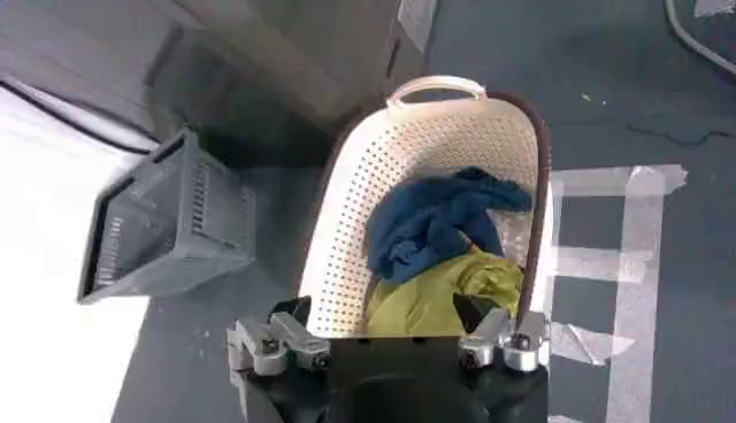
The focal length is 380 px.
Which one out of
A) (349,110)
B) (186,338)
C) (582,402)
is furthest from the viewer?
(186,338)

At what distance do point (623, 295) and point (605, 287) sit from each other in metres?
0.020

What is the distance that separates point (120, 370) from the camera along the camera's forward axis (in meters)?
0.940

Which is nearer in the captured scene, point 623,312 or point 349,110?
point 623,312

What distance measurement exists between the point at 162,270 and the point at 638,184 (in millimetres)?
764

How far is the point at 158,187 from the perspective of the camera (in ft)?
2.654

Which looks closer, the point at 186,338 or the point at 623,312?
the point at 623,312

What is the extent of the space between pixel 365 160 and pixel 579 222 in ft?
0.964

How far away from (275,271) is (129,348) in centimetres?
52.2

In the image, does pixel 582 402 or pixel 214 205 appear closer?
pixel 582 402

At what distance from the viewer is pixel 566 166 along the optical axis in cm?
51.1

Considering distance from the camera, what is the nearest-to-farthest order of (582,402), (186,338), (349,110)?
(582,402) → (349,110) → (186,338)

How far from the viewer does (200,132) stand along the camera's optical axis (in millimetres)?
733

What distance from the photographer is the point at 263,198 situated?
0.821 meters

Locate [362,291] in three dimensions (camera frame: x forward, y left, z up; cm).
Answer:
(58.6, 1.0, -11.5)

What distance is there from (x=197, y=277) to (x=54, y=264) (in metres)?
0.320

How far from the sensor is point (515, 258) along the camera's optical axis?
0.490 metres

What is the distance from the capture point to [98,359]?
2.954 feet

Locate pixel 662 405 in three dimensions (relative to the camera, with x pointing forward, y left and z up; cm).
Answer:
(38.5, -30.0, -19.3)

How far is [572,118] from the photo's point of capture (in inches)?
20.66

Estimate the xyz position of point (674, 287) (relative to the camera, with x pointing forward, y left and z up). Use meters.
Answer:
(0.408, -0.331, -0.078)

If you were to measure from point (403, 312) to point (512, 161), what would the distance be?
9.57 inches

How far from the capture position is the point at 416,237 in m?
0.533
